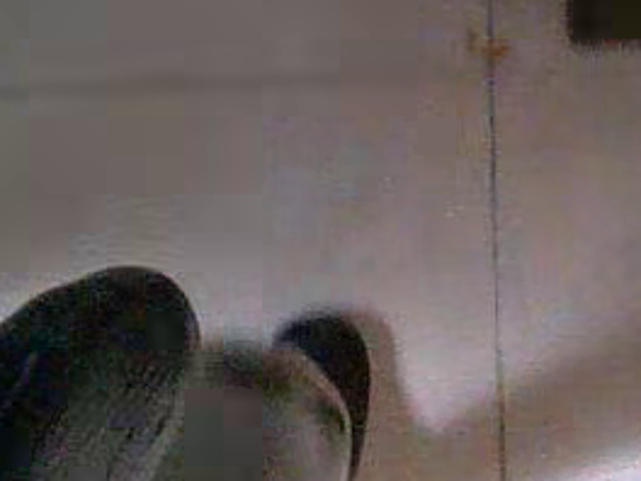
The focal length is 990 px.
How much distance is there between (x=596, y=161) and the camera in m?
0.60

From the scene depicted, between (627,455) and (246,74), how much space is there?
0.34m

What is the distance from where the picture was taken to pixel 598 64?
0.60 m

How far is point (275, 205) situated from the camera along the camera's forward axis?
2.039ft

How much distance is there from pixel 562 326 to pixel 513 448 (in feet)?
0.28

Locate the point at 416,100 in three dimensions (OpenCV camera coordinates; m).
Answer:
(0.060, -0.086, 0.608)

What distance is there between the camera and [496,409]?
620 mm

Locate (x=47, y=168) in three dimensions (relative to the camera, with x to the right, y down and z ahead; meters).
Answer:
(-0.170, -0.044, 0.631)

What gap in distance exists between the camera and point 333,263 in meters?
0.62

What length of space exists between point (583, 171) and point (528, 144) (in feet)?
0.13

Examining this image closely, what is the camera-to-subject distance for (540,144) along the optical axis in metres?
0.60

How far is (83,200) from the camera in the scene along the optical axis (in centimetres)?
63.2

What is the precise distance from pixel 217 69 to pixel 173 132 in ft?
0.16

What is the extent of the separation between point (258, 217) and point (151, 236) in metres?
0.07

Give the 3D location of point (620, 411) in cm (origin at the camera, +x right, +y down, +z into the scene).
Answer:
(19.2, 11.1, 61.4)

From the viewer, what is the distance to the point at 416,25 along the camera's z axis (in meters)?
0.60

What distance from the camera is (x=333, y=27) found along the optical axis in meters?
0.61
